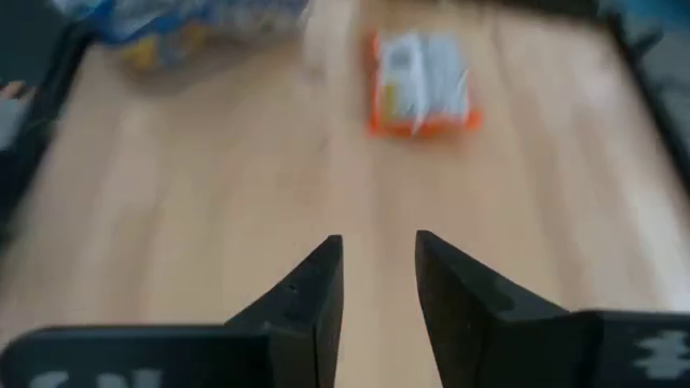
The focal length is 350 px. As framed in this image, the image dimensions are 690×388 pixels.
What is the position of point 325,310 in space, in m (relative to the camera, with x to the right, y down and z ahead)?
(-0.004, 0.022, 0.066)

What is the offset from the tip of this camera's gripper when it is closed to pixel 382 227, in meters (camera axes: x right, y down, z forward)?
(0.026, 0.013, 0.226)

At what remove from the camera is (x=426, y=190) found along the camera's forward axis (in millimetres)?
362

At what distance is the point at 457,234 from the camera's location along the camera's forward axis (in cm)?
34.9

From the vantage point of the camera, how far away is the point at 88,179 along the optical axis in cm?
29.6

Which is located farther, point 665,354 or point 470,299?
point 470,299

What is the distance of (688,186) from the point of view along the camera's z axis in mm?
448

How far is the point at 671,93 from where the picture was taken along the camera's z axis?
1.632 ft

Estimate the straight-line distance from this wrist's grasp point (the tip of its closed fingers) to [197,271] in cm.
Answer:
22.3

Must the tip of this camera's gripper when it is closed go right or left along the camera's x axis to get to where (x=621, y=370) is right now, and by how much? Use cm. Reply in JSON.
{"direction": "right", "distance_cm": 1.8}

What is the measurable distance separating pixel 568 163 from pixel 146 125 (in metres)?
0.468

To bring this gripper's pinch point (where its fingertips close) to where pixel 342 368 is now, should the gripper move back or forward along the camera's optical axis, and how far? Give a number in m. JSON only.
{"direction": "forward", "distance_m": 0.170}

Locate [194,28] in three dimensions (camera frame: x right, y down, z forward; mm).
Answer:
(-140, -156, 327)

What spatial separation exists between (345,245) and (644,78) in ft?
1.737

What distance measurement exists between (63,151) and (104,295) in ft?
0.441

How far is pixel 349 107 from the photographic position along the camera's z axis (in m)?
0.383

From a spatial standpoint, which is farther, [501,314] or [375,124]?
[375,124]

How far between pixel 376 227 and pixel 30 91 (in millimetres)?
337

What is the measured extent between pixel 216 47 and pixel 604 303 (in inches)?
19.06

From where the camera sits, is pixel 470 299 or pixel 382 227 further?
pixel 382 227

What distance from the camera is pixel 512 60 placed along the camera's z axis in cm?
47.3

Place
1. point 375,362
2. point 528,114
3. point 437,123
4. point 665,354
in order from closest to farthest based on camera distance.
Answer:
1. point 665,354
2. point 375,362
3. point 437,123
4. point 528,114

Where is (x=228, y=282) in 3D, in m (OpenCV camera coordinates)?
(-0.095, 0.072, 0.286)

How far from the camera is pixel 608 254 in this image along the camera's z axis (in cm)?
37.9

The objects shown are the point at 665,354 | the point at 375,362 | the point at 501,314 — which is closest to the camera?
the point at 665,354

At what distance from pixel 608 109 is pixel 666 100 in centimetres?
9.5

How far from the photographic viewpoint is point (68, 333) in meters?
0.035
